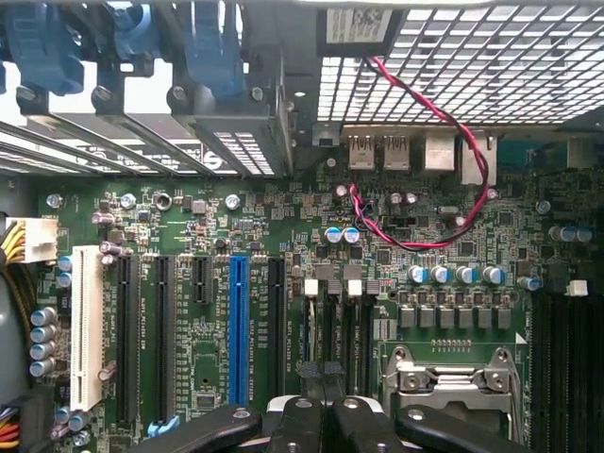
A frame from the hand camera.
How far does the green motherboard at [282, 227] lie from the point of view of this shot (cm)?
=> 20.7 centimetres
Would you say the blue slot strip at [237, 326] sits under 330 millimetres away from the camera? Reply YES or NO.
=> YES
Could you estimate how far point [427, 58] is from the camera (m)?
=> 0.105 metres
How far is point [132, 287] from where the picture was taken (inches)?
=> 7.9 inches
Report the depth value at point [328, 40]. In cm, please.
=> 7.2 centimetres
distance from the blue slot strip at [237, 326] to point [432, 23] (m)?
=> 0.162 metres
